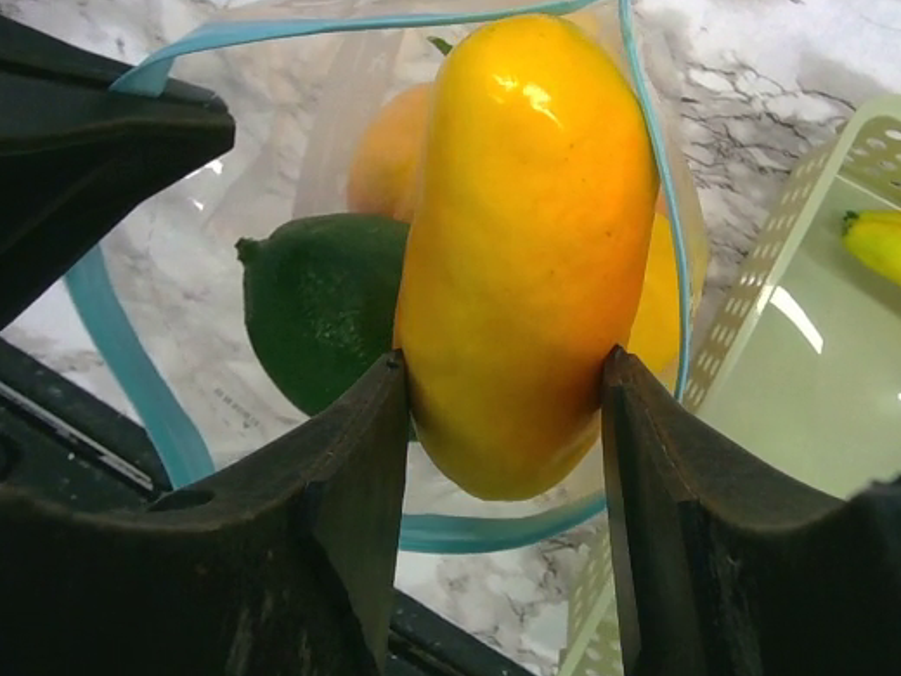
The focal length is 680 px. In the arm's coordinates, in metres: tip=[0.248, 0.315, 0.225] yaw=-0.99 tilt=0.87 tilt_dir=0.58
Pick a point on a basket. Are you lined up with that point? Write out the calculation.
Basket: at (804, 314)
Where the gripper would land if lowered straight down: (519, 369)
Gap right in the image ≈ 0.138 m
Gap up in the image ≈ 0.000 m
Image right, in the arm's axes = (cos(yaw), sin(yaw)) = (cos(-0.99), sin(-0.99)) = (0.549, -0.836)
Image up, in the arm's axes = (-sin(yaw), cos(yaw)) = (0.836, 0.549)
Move = gap right · image right + gap up · image up = 0.138 · (0.549, -0.836) + 0.000 · (0.836, 0.549) = (0.076, -0.115) m
Target = tip + move = (0.248, 0.315) + (0.076, -0.115) = (0.324, 0.200) m
Length of the move = √(0.076² + (-0.115)²) = 0.138 m
Lined up (within 0.02 m)? 0.138 ≥ 0.02, so no
